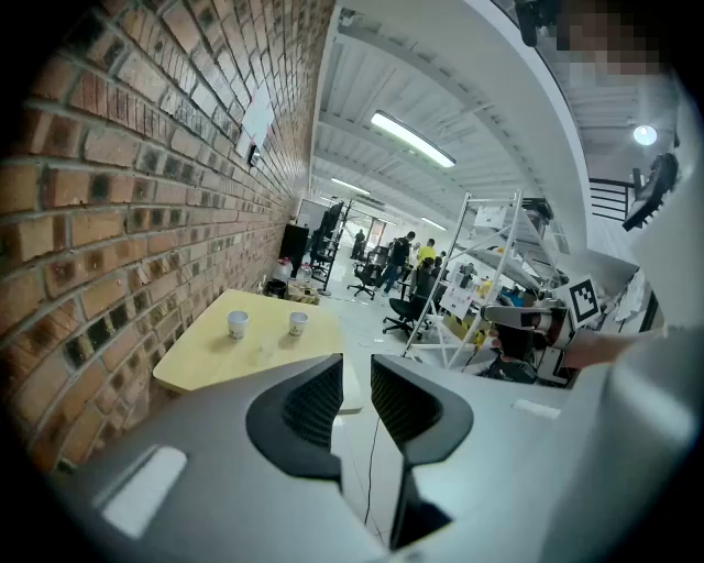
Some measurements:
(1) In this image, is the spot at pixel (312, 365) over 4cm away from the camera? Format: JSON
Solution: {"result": true}
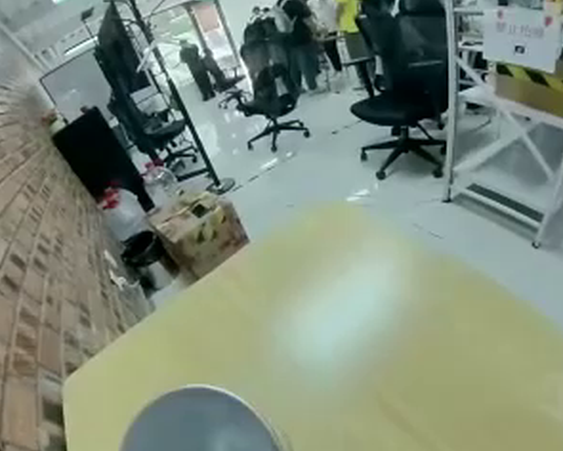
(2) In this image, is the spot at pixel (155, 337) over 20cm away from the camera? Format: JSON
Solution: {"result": true}
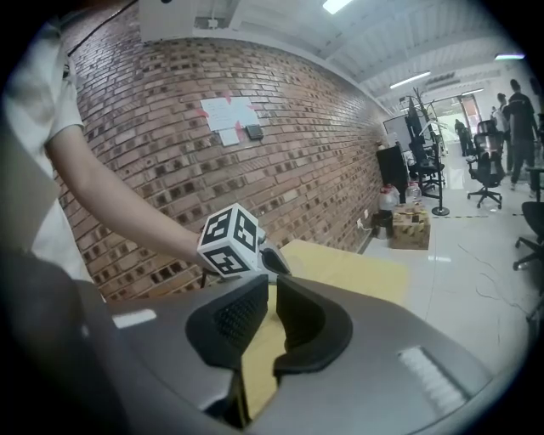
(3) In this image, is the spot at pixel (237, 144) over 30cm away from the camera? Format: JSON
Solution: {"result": true}
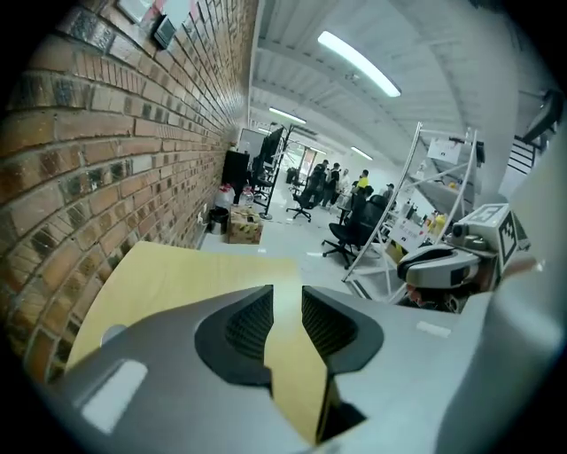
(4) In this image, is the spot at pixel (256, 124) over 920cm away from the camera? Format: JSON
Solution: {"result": false}
